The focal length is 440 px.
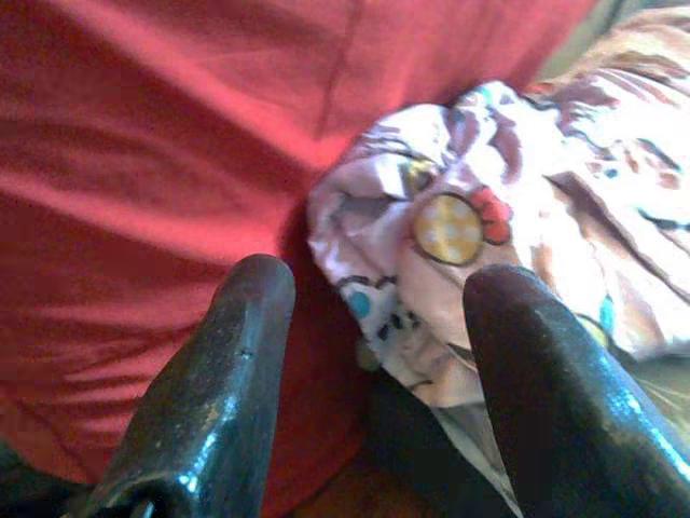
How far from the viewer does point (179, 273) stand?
31.0 cm

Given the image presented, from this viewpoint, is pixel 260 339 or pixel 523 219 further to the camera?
pixel 523 219

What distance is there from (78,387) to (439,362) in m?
0.291

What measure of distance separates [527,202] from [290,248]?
22.7 cm

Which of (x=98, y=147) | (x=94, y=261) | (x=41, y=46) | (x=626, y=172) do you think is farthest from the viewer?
(x=626, y=172)

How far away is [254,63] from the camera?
0.242 m

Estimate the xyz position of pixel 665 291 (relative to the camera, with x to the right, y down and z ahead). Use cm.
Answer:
(26.3, 2.6, 35.0)

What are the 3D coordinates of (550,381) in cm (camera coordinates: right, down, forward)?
(3.1, 1.8, 6.4)

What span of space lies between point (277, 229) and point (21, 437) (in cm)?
27.1

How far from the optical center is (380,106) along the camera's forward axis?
0.426 metres

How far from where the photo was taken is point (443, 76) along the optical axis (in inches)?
19.11

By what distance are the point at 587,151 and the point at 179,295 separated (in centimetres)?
55.3

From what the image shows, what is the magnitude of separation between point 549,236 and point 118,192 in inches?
12.74

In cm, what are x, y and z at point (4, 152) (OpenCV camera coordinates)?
(-14.5, -4.6, 18.3)

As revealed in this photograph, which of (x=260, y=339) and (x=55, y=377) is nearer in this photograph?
(x=260, y=339)

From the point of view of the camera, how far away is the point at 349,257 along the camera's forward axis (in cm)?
41.9

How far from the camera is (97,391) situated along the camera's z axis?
0.335m

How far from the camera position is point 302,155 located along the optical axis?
1.136 ft

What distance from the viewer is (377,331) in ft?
1.427

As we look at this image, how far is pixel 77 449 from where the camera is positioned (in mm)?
369

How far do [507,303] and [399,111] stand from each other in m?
0.437

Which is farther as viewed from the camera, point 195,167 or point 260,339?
point 195,167

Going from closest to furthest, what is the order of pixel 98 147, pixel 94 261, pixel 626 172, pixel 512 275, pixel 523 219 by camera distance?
pixel 512 275 < pixel 98 147 < pixel 94 261 < pixel 523 219 < pixel 626 172
